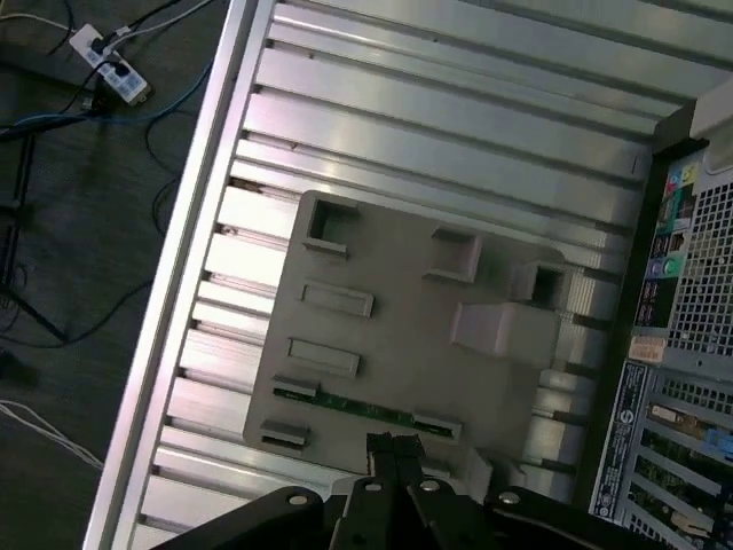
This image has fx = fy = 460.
Depth comparison of the point at [92, 79] and the tray @ [391, 331]: the farther is the point at [92, 79].
The point at [318, 529] is at a depth of 11.1 centimeters.
The estimated distance from the point at [318, 529] to the tray @ [391, 331] is 24.7 centimeters.
The z-distance from the camera to the point at [561, 78] is 37.2 centimeters.
Between the point at [297, 38] and the point at [704, 409], the more distant from the lens is the point at [297, 38].
Relative to the camera, the point at [245, 96] sits at a depth of 36.9 centimeters.
The estimated depth of the point at [600, 400] from the camera is 35.0 centimeters.
